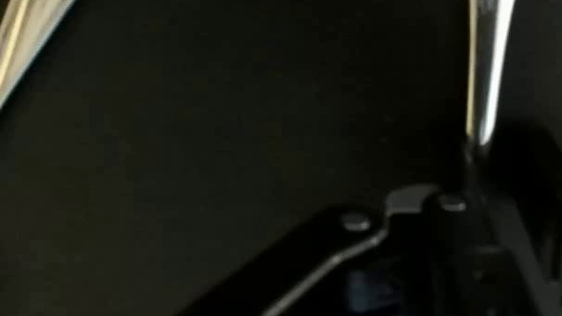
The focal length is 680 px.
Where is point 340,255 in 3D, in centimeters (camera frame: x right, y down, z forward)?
(1.0, 1.6, 11.2)

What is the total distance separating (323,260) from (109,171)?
8.7cm

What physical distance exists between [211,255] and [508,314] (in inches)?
4.20

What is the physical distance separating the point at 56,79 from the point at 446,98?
9.7 centimetres

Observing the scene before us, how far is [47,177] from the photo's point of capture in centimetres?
18.3

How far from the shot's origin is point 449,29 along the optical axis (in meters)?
0.161

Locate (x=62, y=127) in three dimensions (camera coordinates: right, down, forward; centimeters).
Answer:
(-5.4, -0.8, 18.0)

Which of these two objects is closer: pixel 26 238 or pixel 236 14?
pixel 236 14

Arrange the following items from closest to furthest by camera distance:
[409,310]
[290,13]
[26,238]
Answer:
1. [409,310]
2. [290,13]
3. [26,238]

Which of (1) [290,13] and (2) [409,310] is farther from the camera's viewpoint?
(1) [290,13]

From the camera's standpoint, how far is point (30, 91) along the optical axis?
178 millimetres

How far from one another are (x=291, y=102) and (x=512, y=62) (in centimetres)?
5.6

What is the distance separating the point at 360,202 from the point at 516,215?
0.040 m

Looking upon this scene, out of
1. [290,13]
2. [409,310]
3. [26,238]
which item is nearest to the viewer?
[409,310]

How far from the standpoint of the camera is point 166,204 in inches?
7.15

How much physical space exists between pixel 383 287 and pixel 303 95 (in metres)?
0.064

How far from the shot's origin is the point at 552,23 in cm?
15.8

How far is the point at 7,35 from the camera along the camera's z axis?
6.84 inches

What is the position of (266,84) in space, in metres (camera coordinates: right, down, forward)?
(-0.003, -0.018, 0.171)

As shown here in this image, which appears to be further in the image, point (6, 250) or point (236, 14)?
point (6, 250)

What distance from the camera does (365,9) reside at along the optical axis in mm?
163

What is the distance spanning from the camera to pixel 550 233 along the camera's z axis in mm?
141

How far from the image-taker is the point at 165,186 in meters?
0.180
